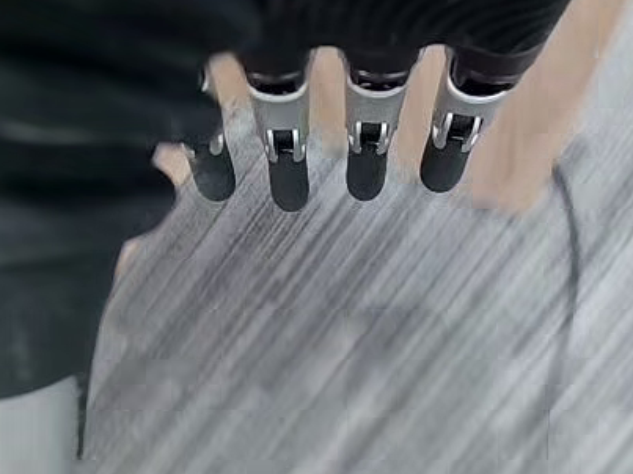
Does the camera see the point at (40, 459) from a shorter distance than the point at (470, 314)? Write 1 for yes and 0 for no.

1

Distance from the point at (267, 459) to the point at (40, 459)?

57.1 cm

Who's farther from the camera here, the point at (98, 278) or the point at (206, 333)?

The point at (206, 333)

How much is the distance from the point at (347, 41) to the point at (470, 314)?

55.1 cm

From where this photo was taken, how far away is the point at (347, 41)?

8.6 cm

How far back from the lens is the point at (91, 415)?

62.5 cm

How far away from the viewer does the point at (267, 459) sit?

58.0 cm

